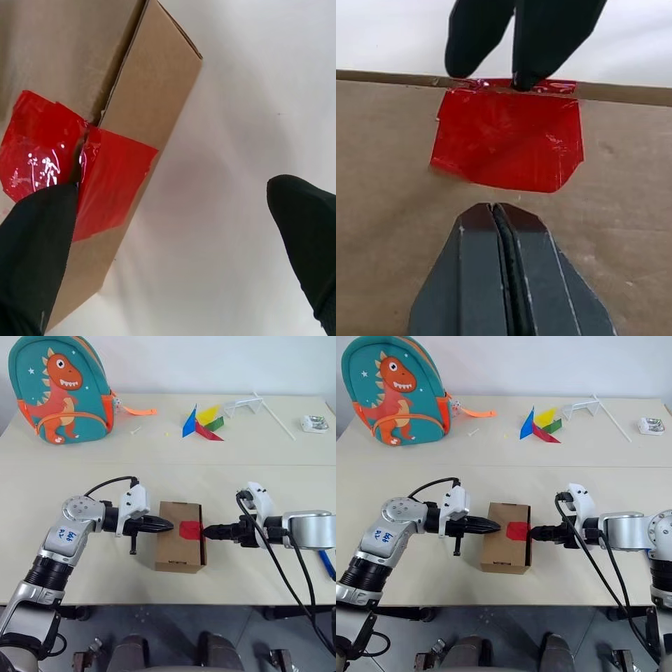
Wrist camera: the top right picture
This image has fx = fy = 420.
The red tape near (509, 140) sits 0.126 m from the camera.
The real-world width of the red tape near (509, 140) is close to 0.043 m.
